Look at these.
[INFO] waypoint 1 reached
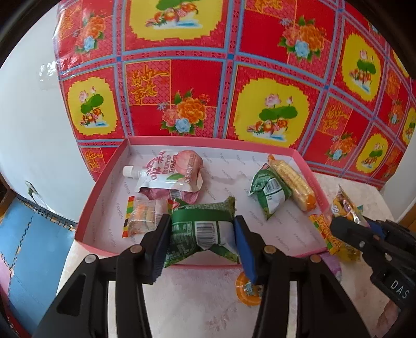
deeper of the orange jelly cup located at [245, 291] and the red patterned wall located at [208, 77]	the red patterned wall
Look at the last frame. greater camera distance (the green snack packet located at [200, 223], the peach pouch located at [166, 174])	the peach pouch
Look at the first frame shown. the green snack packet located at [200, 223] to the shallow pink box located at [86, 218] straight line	0.12 meters
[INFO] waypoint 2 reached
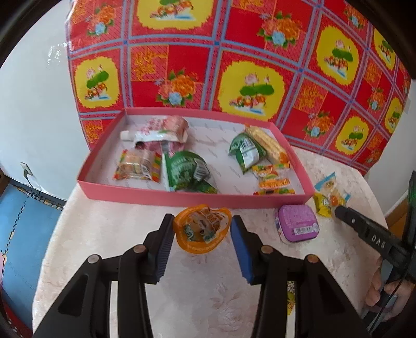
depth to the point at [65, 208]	0.13 meters
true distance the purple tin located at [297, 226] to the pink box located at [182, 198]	0.13 meters
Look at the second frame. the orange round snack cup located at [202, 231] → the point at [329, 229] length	0.20 meters
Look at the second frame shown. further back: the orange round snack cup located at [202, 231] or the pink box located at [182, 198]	the pink box
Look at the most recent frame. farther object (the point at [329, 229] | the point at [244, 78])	the point at [244, 78]
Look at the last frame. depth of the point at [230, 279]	0.12 meters
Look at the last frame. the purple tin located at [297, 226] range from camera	0.15 meters
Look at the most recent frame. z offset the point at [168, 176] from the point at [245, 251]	0.07 meters
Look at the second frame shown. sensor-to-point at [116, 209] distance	0.15 meters
